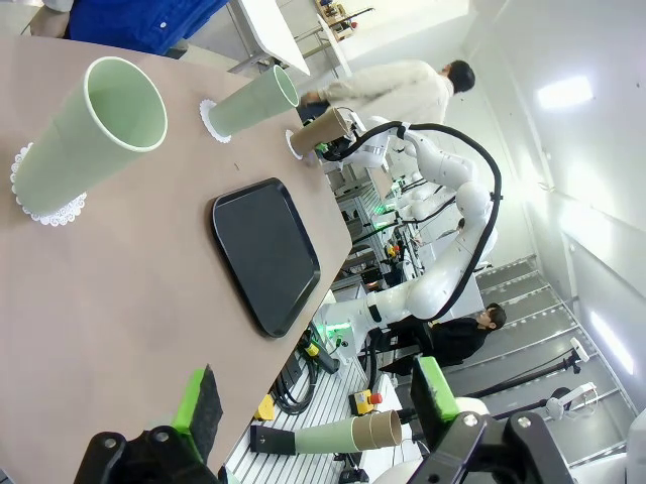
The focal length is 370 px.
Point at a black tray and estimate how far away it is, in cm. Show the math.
Pixel: (258, 231)
Opposite edges: (240, 190), (297, 315)
Size in the image = sqrt((297 - 240)^2 + (315 - 190)^2) = 137 px
Actual size: about 25.8 cm
Depth = focal length * actual size / size in the image = 370 * 25.8 / 137 = 69.7 cm
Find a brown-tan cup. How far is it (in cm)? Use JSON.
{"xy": [385, 424], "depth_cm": 72.0}
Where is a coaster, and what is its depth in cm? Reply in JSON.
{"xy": [66, 214], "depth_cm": 31.2}
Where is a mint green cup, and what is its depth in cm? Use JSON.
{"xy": [68, 151], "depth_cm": 21.7}
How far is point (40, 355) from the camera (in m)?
0.24
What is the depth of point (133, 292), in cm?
37.2
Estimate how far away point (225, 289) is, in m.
0.53
